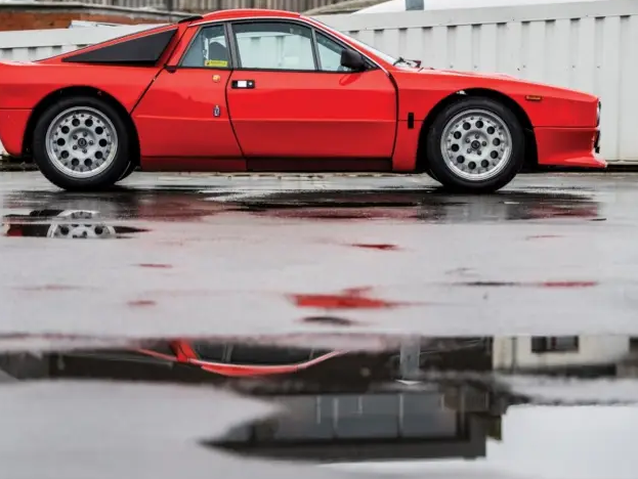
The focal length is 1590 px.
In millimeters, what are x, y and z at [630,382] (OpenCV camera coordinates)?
(863, 396, 4423)

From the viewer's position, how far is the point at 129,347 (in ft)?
16.0

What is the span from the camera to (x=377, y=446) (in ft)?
11.9

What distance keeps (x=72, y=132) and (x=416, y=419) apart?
793cm

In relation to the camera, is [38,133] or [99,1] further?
[99,1]

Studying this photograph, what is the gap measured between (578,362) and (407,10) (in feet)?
41.1

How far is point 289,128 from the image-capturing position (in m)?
11.3

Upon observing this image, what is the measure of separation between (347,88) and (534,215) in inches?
80.3

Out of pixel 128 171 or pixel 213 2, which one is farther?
pixel 213 2

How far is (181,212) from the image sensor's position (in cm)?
1000

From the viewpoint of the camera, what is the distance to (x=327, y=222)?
30.3ft

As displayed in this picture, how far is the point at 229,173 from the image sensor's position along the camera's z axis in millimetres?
15649

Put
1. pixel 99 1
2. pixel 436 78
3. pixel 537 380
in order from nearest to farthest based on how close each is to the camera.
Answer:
pixel 537 380 → pixel 436 78 → pixel 99 1

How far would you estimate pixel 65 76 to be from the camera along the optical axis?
11.4m

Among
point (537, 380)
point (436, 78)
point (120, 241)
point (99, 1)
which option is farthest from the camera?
point (99, 1)

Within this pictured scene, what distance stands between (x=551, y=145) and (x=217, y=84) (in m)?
2.44

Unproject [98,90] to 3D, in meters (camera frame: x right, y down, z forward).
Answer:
(-1.58, -1.07, 11.38)

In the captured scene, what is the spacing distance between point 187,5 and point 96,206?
1971 centimetres

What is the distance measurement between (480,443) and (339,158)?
7.71 m

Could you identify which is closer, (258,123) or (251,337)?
(251,337)

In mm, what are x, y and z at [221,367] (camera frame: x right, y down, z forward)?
(-279, 368, 4553)

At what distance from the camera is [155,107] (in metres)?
11.3

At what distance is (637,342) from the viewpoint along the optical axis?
505 centimetres
